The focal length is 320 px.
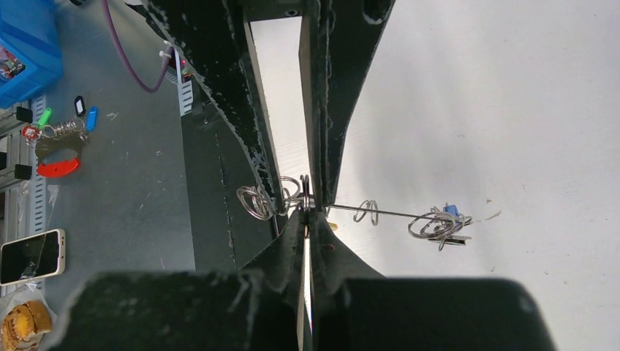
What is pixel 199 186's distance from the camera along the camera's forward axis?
1.556ft

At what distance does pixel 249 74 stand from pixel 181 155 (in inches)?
17.87

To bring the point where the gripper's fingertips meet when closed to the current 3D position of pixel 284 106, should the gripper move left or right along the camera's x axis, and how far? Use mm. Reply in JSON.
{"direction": "left", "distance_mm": 35}

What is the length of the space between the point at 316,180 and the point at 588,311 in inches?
13.35

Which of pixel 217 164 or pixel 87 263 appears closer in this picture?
pixel 217 164

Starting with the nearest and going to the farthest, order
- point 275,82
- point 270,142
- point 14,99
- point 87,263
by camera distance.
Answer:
point 270,142 → point 275,82 → point 87,263 → point 14,99

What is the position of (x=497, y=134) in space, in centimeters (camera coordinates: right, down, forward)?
(20.7, -4.8, 34.7)

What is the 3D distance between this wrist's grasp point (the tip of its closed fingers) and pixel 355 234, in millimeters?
245

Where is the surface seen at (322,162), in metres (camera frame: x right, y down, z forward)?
(0.004, -0.006, 0.113)

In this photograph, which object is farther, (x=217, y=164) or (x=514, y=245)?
(x=217, y=164)

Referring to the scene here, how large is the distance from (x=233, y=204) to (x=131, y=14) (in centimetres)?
44.6

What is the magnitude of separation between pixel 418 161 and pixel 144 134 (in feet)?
1.462

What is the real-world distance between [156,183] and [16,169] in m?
0.347

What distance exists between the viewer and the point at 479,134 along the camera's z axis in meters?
0.353

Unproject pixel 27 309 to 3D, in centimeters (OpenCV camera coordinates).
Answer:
(-48.2, 22.4, 53.4)

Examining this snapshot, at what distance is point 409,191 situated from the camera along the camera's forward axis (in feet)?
1.212

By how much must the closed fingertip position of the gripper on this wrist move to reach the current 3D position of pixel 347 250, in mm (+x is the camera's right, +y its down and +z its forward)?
(13, 4, -54)

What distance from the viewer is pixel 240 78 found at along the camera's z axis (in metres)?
0.085

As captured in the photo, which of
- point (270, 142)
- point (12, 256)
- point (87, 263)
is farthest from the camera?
point (12, 256)

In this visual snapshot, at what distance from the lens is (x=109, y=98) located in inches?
22.90

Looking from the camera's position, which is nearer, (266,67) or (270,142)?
(270,142)

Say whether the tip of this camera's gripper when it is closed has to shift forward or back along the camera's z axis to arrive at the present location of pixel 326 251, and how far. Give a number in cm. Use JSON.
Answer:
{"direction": "back", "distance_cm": 5.7}

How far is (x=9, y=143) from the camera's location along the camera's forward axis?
667 millimetres

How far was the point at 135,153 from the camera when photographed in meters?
0.536

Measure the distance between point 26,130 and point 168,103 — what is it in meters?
0.370

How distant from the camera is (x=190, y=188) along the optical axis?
0.480m

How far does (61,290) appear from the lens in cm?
54.6
